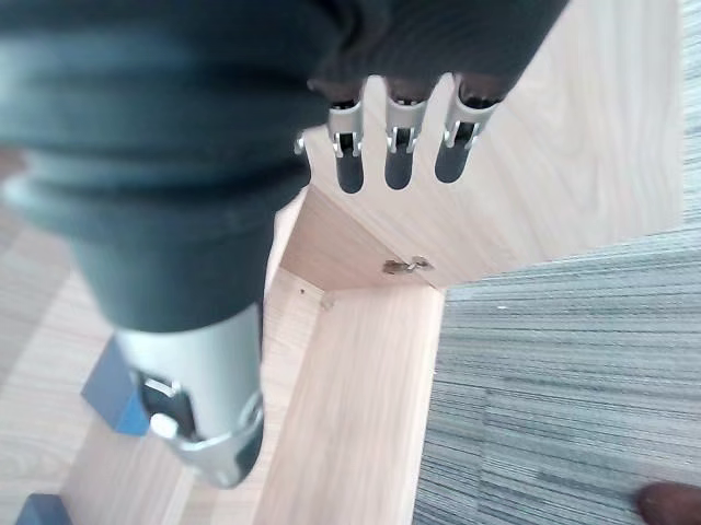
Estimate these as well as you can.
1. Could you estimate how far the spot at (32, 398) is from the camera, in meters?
0.454m
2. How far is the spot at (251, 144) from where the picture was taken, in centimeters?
5.9cm
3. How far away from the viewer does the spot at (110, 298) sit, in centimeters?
7.0cm
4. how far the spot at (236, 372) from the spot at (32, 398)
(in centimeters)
53.8cm
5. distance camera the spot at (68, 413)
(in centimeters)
47.5cm
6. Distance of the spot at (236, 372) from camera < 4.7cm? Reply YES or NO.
NO
